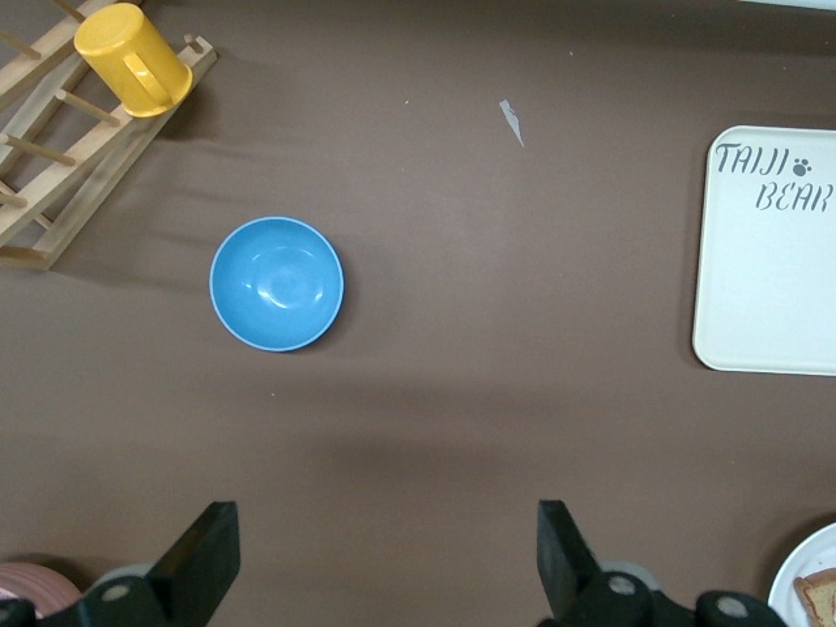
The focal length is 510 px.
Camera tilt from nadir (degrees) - 3 deg
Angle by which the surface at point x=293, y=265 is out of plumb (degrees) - 79 deg
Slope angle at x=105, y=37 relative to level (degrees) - 19 deg
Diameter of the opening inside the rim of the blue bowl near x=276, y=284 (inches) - 4.7 inches
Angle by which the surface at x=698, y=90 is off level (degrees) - 0 deg
